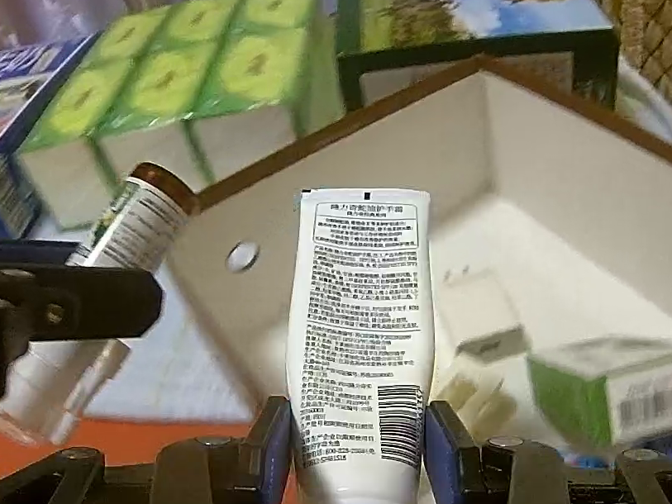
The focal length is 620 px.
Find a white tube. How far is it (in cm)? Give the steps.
Location: (361, 297)
Edges: (288, 386), (429, 386)
Size in the image = 429 - 288 = 141 px
Physical size ~ 3.3 cm
Depth = focal length * physical size / size in the image = 620 * 3.3 / 141 = 14.5 cm
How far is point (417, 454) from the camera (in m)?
0.135
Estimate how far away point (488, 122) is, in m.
0.415
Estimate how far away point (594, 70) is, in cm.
40.0
